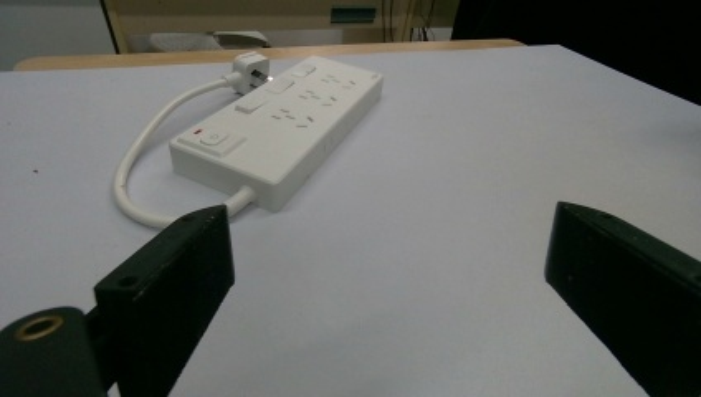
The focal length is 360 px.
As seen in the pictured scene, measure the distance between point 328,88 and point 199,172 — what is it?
0.15 metres

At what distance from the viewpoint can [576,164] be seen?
333 mm

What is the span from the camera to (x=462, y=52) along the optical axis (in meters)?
0.56

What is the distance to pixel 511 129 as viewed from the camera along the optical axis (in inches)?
14.66

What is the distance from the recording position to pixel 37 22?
3.700ft

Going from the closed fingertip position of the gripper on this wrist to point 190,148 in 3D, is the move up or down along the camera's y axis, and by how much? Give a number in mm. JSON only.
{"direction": "up", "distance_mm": 40}

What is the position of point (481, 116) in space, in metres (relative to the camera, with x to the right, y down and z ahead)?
(0.144, -0.088, 0.387)

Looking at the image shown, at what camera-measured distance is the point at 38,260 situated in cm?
18.6

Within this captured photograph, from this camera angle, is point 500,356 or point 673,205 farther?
point 673,205

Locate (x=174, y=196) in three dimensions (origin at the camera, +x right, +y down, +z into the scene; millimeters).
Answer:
(-116, -1, 237)

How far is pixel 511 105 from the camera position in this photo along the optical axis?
0.42 meters

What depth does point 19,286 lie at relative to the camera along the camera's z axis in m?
0.17

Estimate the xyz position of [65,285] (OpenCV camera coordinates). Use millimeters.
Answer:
(-142, 44, 178)

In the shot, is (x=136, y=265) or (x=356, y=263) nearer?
(x=136, y=265)

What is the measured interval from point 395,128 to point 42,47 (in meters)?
1.41

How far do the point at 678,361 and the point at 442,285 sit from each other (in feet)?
0.47

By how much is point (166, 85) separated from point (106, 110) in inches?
2.55

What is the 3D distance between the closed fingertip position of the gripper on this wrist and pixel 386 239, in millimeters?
119

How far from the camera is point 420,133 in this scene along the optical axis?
1.123ft

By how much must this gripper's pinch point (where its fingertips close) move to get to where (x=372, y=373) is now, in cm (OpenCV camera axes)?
(0.0, 7.3, 5.1)

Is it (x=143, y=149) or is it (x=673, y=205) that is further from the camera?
(x=673, y=205)

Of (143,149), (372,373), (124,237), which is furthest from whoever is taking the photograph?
(143,149)

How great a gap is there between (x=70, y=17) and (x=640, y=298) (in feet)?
5.15

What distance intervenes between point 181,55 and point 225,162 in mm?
316

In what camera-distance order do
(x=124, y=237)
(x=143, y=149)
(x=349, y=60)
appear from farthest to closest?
(x=349, y=60) → (x=143, y=149) → (x=124, y=237)

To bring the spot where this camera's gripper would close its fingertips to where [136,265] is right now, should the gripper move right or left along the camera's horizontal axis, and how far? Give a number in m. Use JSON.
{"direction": "left", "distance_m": 0.051}

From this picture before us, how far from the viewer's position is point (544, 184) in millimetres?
300
